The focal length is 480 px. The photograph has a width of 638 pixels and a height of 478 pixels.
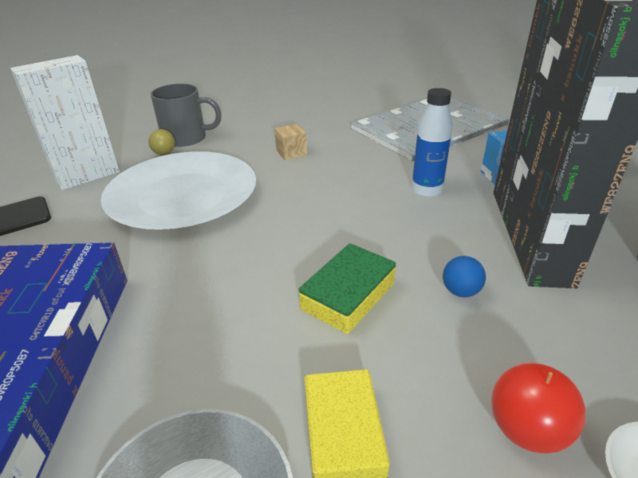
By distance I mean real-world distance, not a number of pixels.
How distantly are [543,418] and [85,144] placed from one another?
0.69 metres

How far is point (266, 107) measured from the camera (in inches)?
38.38

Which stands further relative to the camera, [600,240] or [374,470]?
[600,240]

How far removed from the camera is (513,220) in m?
0.59

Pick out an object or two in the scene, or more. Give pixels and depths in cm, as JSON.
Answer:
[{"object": "bottle", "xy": [432, 144], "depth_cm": 64.3}, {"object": "ball", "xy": [161, 142], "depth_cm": 78.6}, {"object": "mug", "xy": [183, 112], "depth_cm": 80.6}, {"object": "book", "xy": [405, 122], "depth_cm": 87.4}]

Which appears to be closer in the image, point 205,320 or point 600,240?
point 205,320

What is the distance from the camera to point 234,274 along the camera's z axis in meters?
0.56

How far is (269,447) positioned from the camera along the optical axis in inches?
14.51

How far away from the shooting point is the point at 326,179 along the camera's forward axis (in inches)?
28.96

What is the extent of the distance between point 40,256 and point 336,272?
313 mm

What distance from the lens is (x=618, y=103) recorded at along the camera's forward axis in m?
0.41

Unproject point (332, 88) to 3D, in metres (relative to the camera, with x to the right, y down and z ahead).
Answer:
(0.031, -0.333, 1.059)

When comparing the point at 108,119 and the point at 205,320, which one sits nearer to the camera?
the point at 205,320

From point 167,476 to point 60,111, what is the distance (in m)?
0.54

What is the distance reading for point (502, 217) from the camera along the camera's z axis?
63.9cm

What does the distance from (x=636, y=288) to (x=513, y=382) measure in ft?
0.86

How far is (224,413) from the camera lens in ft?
1.28

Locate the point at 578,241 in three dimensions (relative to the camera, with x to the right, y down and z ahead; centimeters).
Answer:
(26.6, 0.3, 49.2)
